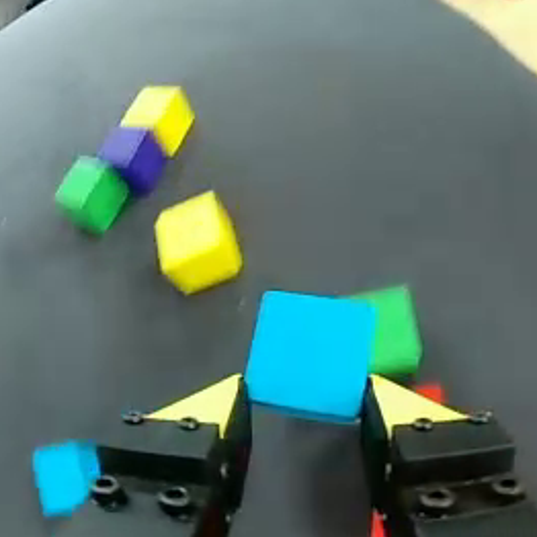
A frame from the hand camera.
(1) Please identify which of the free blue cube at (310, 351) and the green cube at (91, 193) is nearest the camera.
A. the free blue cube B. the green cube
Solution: A
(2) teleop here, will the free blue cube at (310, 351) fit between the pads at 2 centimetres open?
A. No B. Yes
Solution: A
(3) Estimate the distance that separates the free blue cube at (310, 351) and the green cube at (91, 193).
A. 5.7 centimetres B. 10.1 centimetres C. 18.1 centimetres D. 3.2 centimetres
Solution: C
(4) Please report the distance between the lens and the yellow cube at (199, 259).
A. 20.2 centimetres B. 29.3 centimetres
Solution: A
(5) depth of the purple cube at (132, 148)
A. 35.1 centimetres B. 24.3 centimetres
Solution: B
